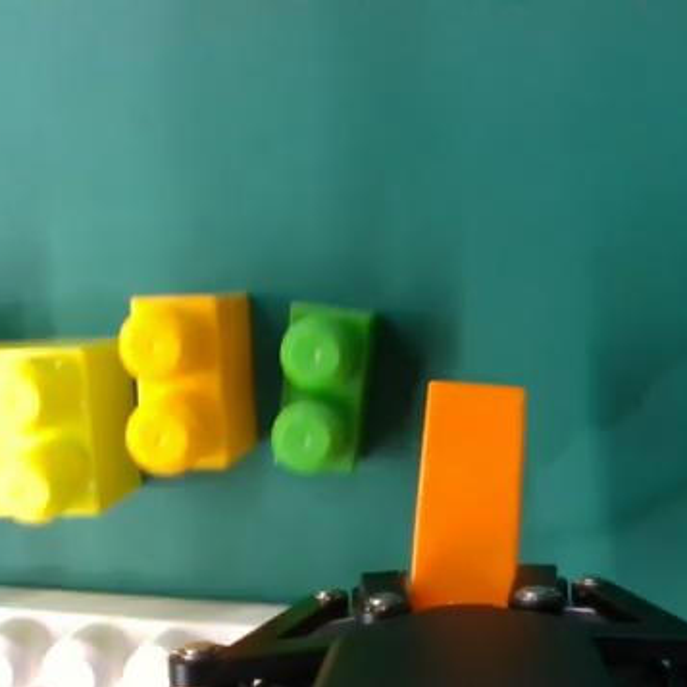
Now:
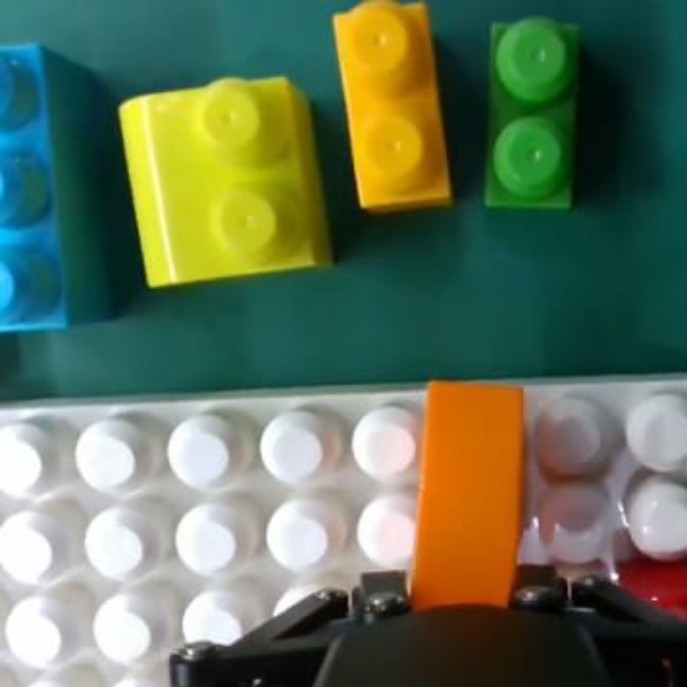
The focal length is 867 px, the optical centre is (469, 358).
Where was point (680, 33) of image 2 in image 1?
[474, 315]
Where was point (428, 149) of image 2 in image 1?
[197, 434]
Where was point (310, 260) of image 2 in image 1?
[96, 509]
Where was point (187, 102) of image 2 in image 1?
out of view
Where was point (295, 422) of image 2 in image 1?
[73, 651]
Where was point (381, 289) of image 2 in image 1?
[186, 512]
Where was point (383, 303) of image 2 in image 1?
[186, 525]
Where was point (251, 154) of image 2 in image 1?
[38, 427]
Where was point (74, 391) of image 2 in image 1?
out of view
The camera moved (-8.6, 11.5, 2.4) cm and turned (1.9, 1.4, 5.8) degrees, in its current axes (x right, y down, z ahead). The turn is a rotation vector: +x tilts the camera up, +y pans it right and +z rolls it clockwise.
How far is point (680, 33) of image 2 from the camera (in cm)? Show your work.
Same point in image 1: (474, 315)
Lens distortion: small
With the camera's turn undone = (474, 315) rotated by (-1.9, -1.4, -5.8) degrees = (450, 345)
Parallax in y = 345 - 33 = 312 px
Pixels from centre = 345 - 358 = -13 px
Depth = (focal length * move down - pixels from centre * move ahead) / parallax = (867 * 11.5 - (-13) * 2.4) / 312 = (9970.5 - (-31.2)) / 312 = 10001.7 / 312 = 32.1 cm
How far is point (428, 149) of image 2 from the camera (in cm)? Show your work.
Same point in image 1: (197, 434)
Lens distortion: small
With the camera's turn undone = (197, 434) rotated by (-1.9, -1.4, -5.8) degrees = (183, 492)
Parallax in y = 492 - 149 = 343 px
Pixels from centre = 492 - 358 = 134 px
Depth = (focal length * move down - pixels from centre * move ahead) / parallax = (867 * 11.5 - 134 * 2.4) / 343 = (9970.5 - 321.6) / 343 = 9648.9 / 343 = 28.1 cm
